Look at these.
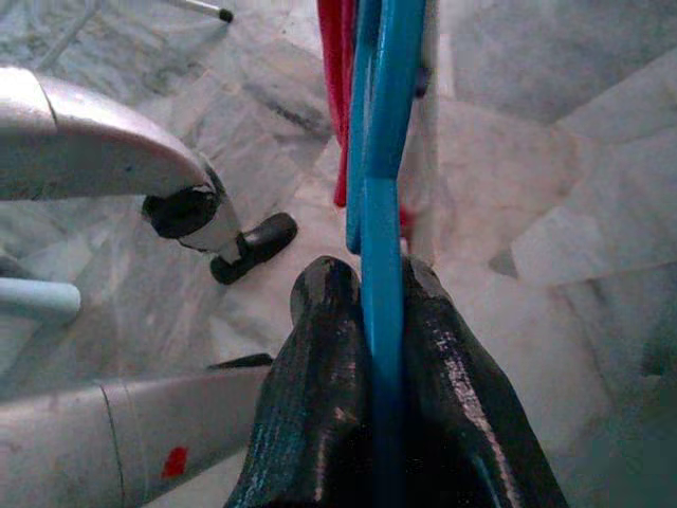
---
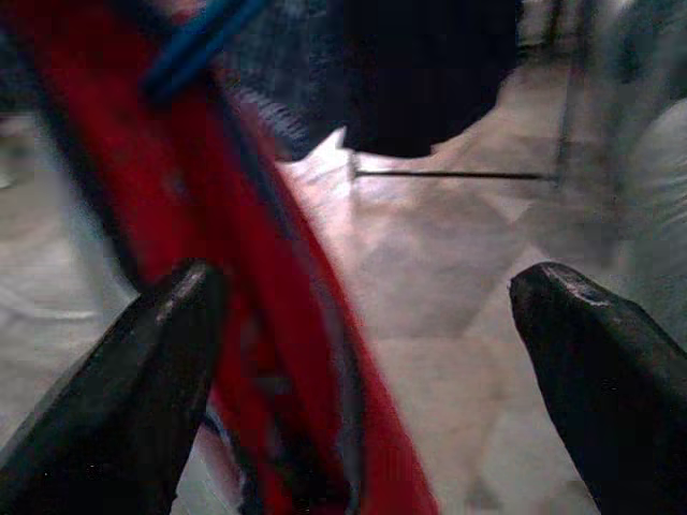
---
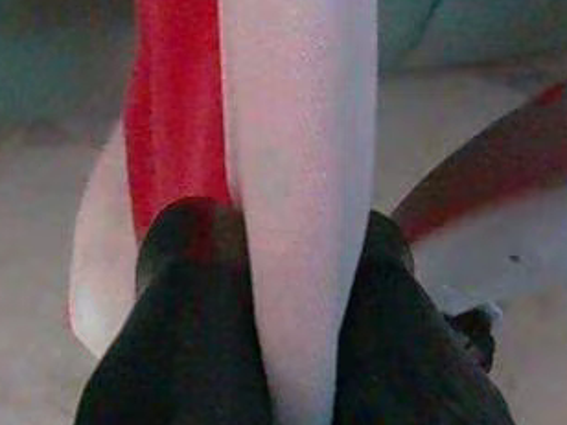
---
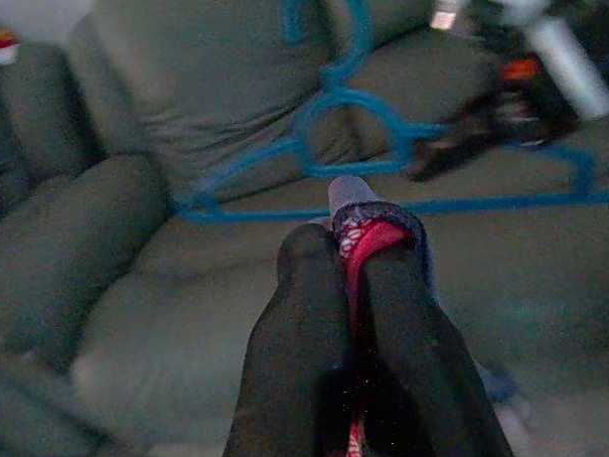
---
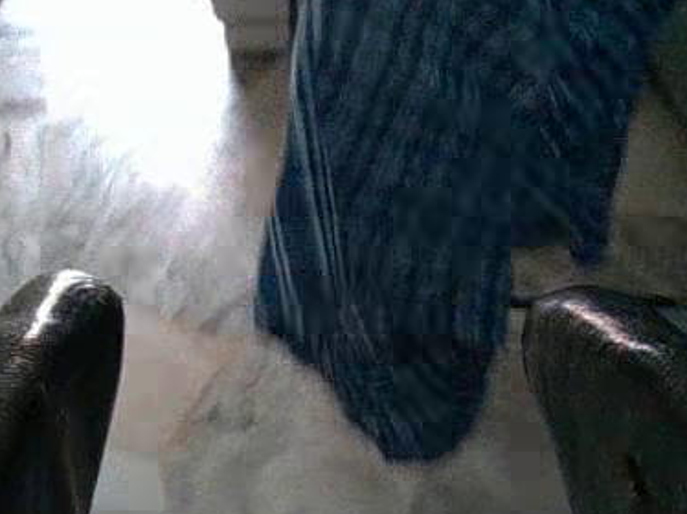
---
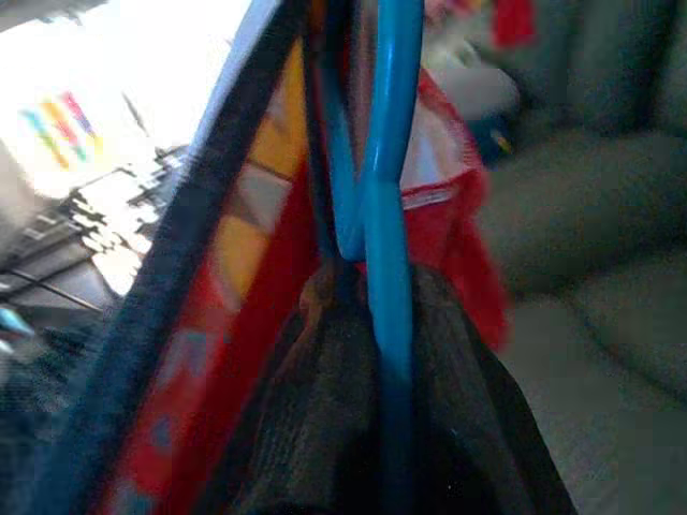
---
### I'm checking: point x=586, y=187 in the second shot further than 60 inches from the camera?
No.

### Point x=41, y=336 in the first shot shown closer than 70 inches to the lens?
Yes.

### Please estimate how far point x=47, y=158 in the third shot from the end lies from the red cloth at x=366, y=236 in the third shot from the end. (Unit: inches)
42.4 inches.

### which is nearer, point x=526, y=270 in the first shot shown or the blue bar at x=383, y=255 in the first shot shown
The blue bar at x=383, y=255 in the first shot shown.

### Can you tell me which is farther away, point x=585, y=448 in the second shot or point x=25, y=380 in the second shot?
Point x=25, y=380 in the second shot.

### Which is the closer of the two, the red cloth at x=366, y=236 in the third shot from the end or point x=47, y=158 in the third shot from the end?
The red cloth at x=366, y=236 in the third shot from the end.

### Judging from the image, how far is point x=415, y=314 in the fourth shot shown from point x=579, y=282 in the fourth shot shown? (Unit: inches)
19.0 inches.

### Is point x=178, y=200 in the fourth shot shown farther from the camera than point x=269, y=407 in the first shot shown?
Yes.

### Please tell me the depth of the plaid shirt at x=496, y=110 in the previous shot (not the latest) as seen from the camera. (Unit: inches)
12.5 inches.

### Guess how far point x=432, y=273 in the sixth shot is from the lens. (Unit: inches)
3.1 inches.

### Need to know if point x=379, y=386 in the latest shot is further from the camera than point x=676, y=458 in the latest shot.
No.

